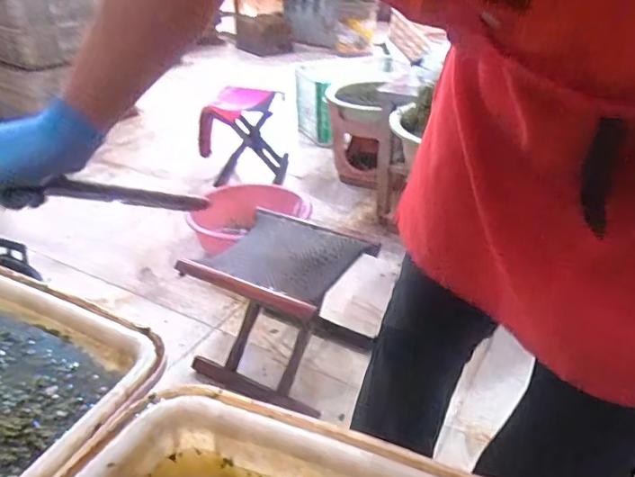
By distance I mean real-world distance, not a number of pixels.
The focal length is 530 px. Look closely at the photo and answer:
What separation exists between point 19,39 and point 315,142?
134.4 centimetres

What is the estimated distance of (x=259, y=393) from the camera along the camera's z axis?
1103 mm

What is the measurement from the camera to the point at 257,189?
181.6cm

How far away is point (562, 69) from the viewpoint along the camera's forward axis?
26.6cm

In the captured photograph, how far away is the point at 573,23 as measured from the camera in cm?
25.3

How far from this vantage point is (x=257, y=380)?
3.774 feet

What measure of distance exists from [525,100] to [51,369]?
0.582 metres

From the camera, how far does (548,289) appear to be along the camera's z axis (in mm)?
493

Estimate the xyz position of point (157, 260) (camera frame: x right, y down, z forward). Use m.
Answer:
(-0.469, 0.065, 1.565)

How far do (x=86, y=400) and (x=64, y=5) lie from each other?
235.7 cm

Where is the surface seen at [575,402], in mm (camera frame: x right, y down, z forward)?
(292, 186, 604)

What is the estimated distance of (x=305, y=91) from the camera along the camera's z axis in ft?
7.990

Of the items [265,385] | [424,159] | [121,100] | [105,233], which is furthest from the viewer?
[105,233]

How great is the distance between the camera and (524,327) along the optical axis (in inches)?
20.94

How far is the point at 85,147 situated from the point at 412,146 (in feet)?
3.277

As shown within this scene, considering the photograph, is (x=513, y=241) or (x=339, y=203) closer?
(x=513, y=241)

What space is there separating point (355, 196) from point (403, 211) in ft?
4.319

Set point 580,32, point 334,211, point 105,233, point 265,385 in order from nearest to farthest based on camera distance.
point 580,32
point 265,385
point 105,233
point 334,211

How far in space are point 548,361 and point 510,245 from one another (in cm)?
12.4

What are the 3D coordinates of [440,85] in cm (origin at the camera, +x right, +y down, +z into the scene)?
(13.4, -16.6, 58.0)

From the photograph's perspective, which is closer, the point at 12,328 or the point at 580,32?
the point at 580,32

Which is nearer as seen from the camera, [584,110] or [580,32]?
[580,32]

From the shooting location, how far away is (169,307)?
1396 mm
